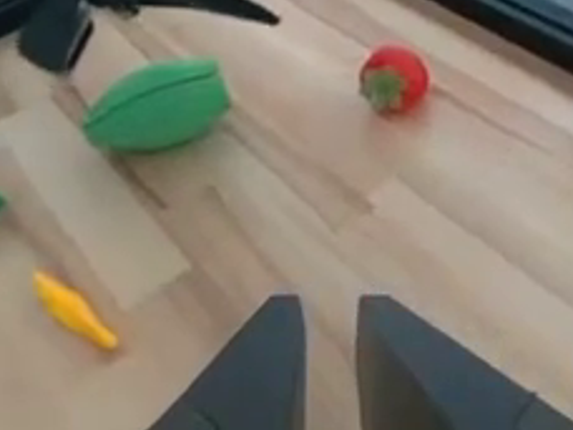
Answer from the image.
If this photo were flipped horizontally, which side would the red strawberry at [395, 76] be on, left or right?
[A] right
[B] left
B
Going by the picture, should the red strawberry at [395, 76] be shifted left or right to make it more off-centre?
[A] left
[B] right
B
